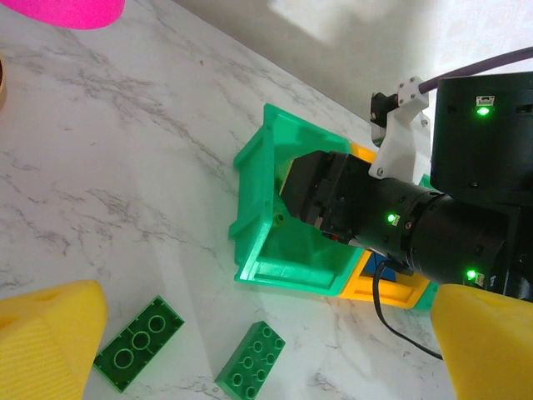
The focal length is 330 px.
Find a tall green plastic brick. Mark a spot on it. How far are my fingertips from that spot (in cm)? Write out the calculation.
Where the fingertips would meet: pixel (268, 300), depth ≈ 9.5 cm
Tall green plastic brick: pixel (246, 370), depth ≈ 27.3 cm
Forward = object depth - fingertip depth = 27.3 - 9.5 = 17.8 cm
Right of the fingertips ≈ -1.7 cm
Down from the fingertips ≈ 11.5 cm
Straight-line distance = √(forward² + right² + down²) = √(17.8² + (-1.7)² + 11.5²) = 21.3 cm
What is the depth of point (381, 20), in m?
0.48
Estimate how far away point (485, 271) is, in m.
0.16
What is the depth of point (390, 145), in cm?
24.2
